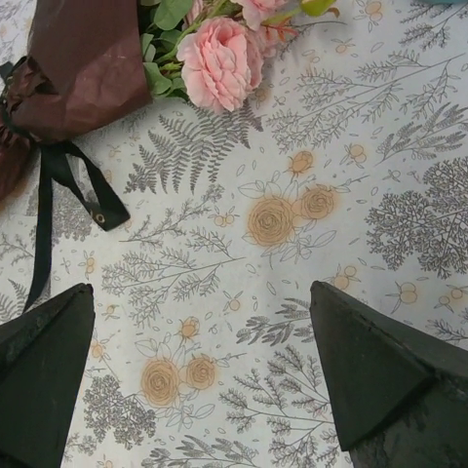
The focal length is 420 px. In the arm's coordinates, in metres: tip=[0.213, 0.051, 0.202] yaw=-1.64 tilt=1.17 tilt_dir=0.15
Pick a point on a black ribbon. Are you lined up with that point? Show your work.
Black ribbon: at (109, 214)
Where the gripper would land if lowered straight down: (324, 318)
Gap right in the image ≈ -0.208 m
Gap up in the image ≈ 0.112 m
Image right, in the arm's axes = (cos(yaw), sin(yaw)) = (cos(-1.64), sin(-1.64)) = (-0.069, -0.998)
Image up, in the arm's axes = (-sin(yaw), cos(yaw)) = (0.998, -0.069)
Move = gap right × image right + gap up × image up = -0.208 × (-0.069, -0.998) + 0.112 × (0.998, -0.069) = (0.126, 0.200) m
New position = tip + move = (0.213, 0.051) + (0.126, 0.200) = (0.339, 0.251) m
Distance to move = √(0.126² + 0.200²) = 0.236 m
Lined up (within 0.02 m)? 0.236 ≥ 0.02, so no
